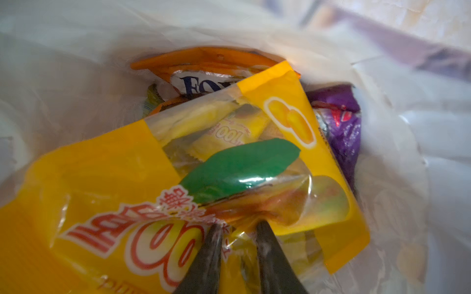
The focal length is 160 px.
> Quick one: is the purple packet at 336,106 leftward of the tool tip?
No
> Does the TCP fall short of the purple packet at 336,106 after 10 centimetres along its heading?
No
